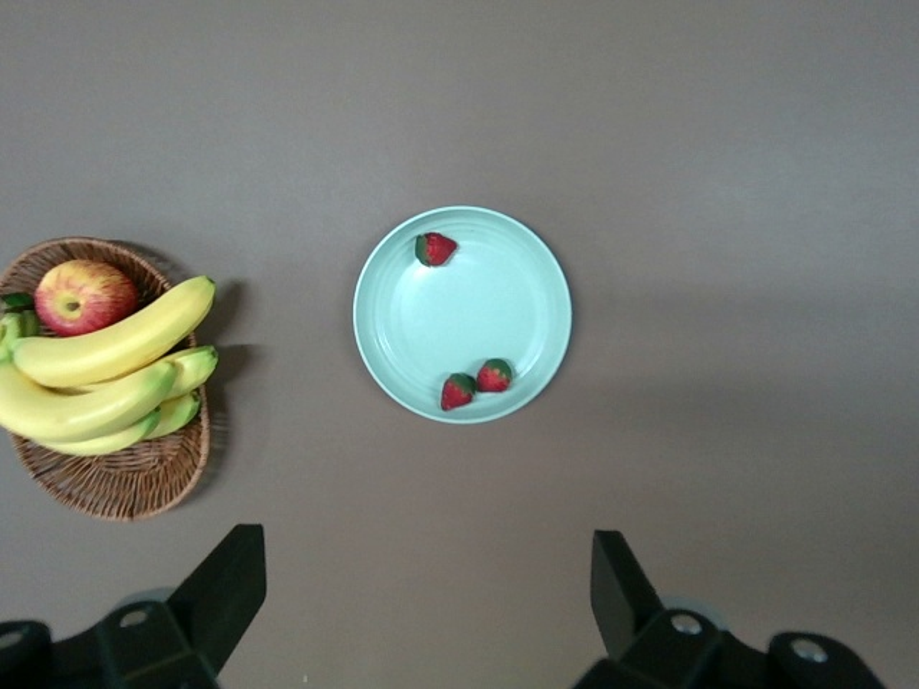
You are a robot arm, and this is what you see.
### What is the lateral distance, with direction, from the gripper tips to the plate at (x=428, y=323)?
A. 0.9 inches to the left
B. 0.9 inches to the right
A

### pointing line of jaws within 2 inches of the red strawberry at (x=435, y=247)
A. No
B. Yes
A

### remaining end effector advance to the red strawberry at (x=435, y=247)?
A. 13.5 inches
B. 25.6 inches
A

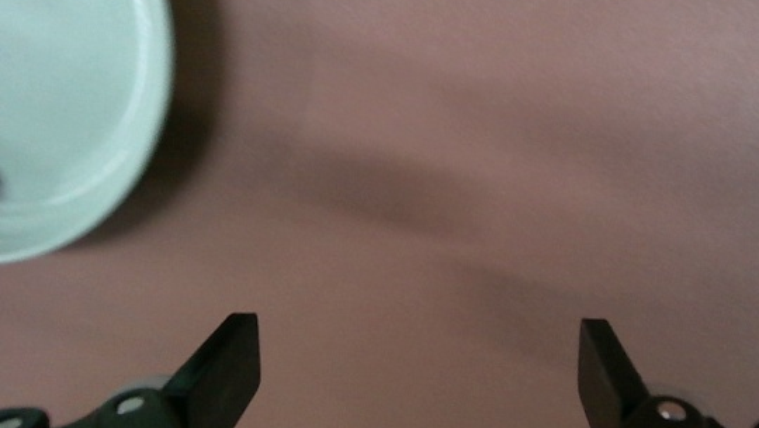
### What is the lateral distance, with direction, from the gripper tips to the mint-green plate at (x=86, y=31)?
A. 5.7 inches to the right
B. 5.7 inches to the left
B

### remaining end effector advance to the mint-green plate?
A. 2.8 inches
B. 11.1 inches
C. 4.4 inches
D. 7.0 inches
A

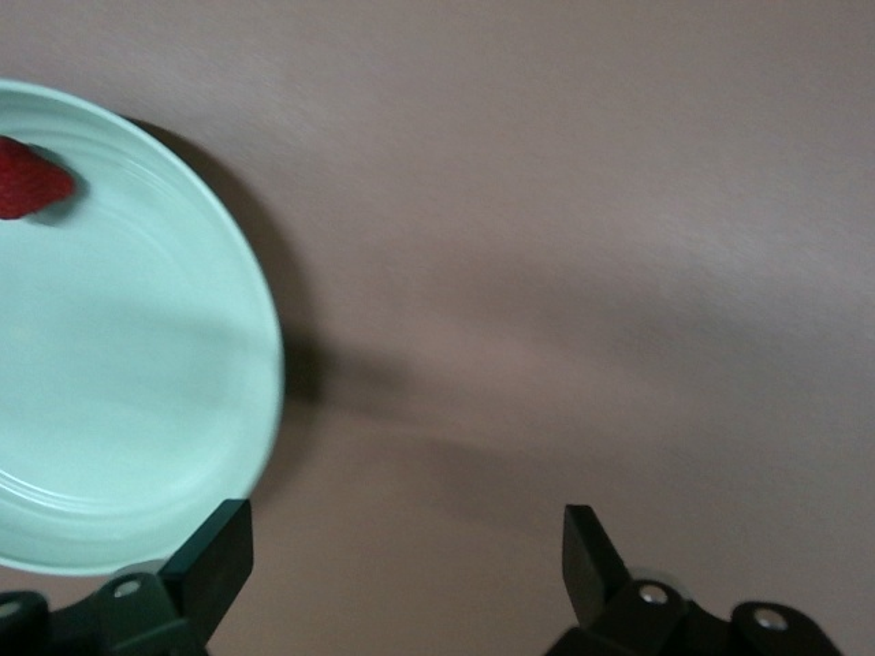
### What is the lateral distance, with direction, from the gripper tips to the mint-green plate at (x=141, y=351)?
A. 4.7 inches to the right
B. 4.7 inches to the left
B

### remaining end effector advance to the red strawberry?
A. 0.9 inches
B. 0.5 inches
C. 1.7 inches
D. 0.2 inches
C

